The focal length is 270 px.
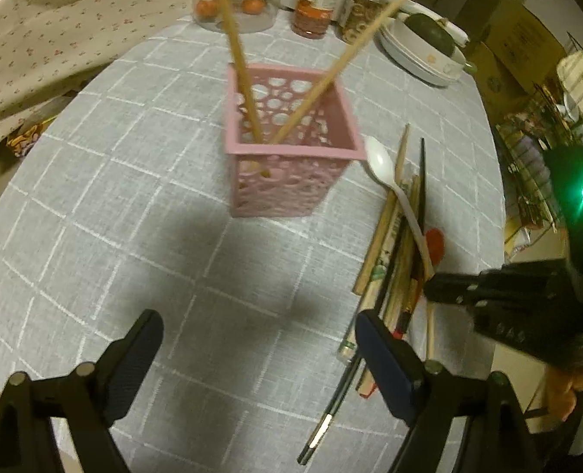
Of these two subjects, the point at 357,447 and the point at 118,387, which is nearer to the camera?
the point at 118,387

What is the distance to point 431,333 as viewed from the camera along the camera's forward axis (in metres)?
0.203

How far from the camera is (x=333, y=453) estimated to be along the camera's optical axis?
0.170 metres

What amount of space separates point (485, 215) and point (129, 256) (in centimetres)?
42.5

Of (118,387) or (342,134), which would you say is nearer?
(118,387)

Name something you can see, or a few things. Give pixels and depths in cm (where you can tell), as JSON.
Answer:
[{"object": "white plastic spoon", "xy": [391, 182], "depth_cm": 25.6}, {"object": "pink perforated holder", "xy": [291, 152], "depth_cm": 13.0}, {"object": "floral cloth", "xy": [10, 56]}]

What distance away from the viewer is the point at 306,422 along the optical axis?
6.96 inches

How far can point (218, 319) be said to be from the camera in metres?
0.187

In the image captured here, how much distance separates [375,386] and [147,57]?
0.451 m

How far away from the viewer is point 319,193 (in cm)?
19.1

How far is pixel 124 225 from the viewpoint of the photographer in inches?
7.44

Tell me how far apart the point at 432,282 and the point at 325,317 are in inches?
3.60

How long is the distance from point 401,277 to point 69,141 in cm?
36.3

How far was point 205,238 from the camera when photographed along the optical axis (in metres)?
0.204

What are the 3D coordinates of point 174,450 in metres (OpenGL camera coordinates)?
(-0.085, -0.168, -0.143)

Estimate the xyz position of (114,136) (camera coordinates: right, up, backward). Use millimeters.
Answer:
(-174, 103, -210)

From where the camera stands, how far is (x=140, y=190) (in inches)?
7.93

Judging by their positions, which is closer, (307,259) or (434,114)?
(307,259)
